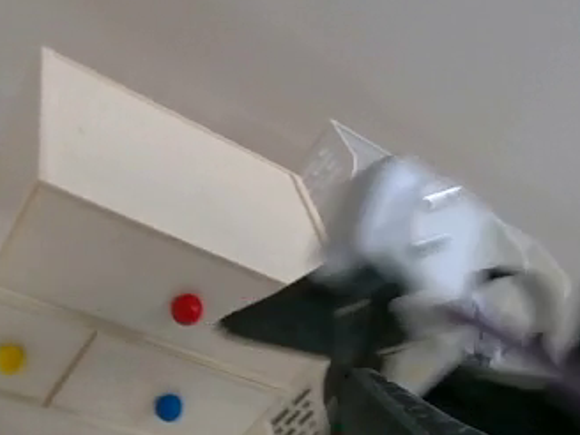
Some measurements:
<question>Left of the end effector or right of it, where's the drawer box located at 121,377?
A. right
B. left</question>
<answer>B.</answer>
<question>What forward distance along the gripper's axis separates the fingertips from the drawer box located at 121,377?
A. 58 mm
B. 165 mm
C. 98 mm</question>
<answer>B.</answer>
